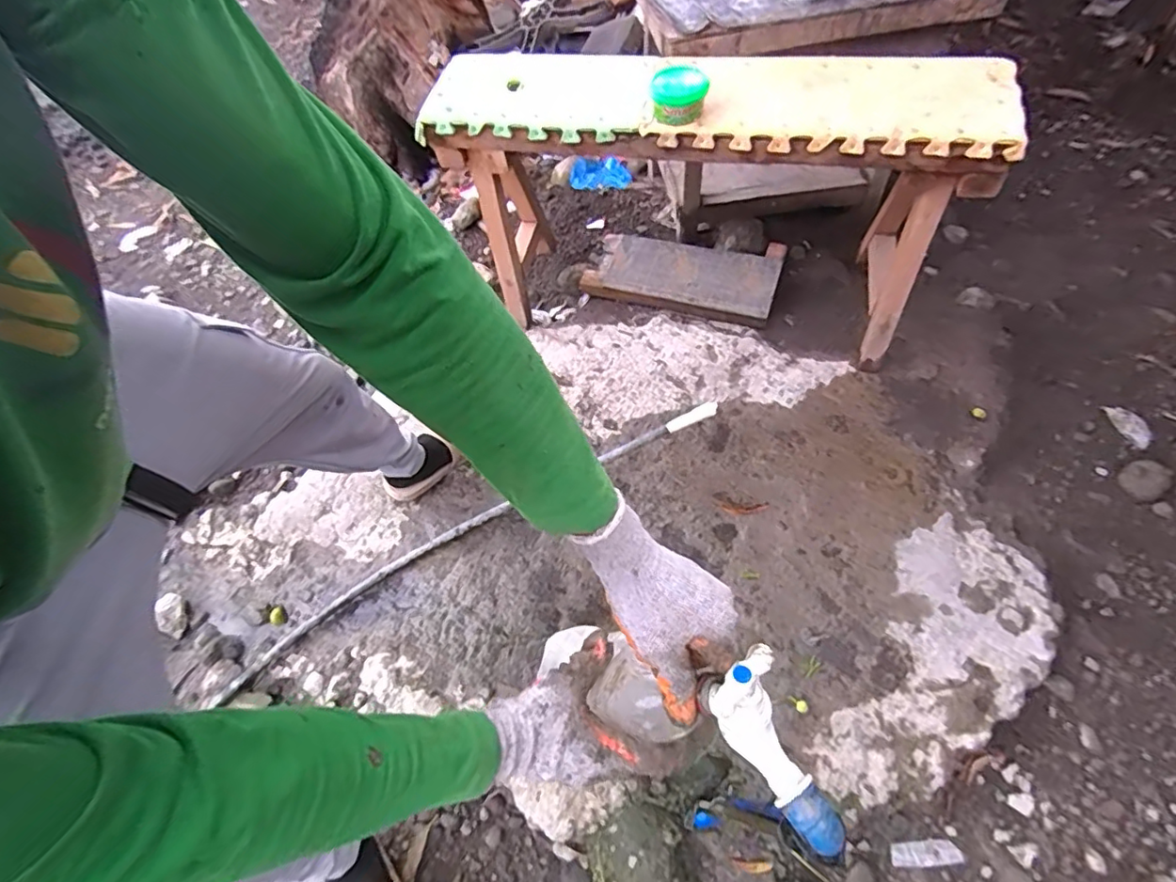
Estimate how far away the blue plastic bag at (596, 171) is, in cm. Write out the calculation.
Endpoints: (568, 177), (632, 176)
Actual size ≈ 20.3 cm
Size in pixels = √((632 - 568)² + (177 - 176)²) = 64 px
Focal length ≈ 560 px
Distance from the camera = focal length · actual size / size in pixels = 560 · 20.3 / 64 = 177.6 cm
